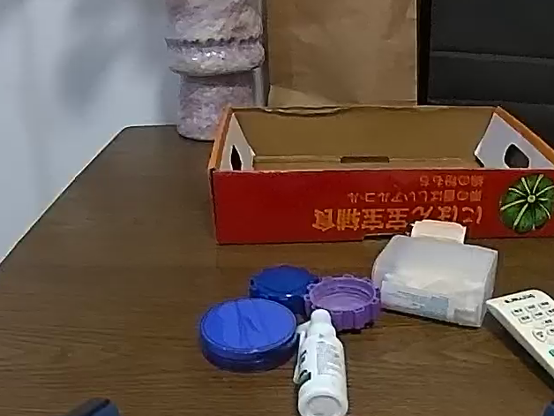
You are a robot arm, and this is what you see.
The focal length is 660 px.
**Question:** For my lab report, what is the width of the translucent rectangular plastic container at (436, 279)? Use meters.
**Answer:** 0.086 meters or so.

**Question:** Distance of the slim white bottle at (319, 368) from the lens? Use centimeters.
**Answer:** About 37.6 centimeters.

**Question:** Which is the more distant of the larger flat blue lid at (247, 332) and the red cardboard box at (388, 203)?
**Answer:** I think the red cardboard box.

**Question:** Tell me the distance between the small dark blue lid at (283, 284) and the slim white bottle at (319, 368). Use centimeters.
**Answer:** 12.0 centimeters

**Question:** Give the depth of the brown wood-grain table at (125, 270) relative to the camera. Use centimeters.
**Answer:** Maybe 53.9 centimeters.

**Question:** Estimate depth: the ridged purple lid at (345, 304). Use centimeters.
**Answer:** The depth is 45.4 centimeters.

